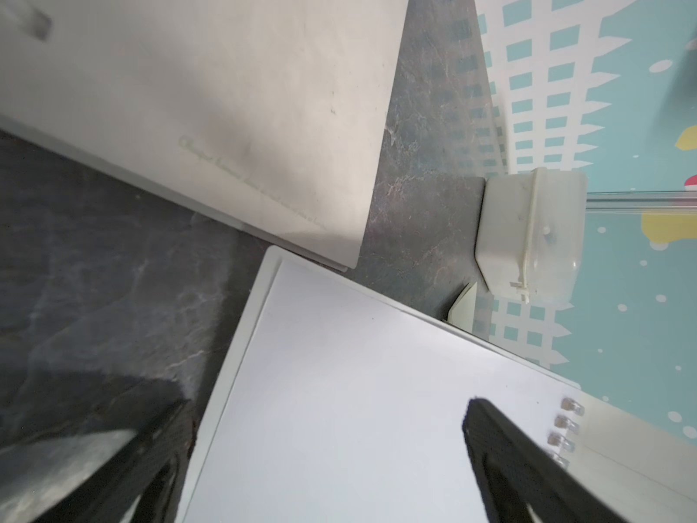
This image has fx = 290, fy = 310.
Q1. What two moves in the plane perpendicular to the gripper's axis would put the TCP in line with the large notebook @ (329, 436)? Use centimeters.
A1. Go 0.3 centimeters right and 5.8 centimeters down.

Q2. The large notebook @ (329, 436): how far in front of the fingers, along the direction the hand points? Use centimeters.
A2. 3.2 centimeters along the approach axis.

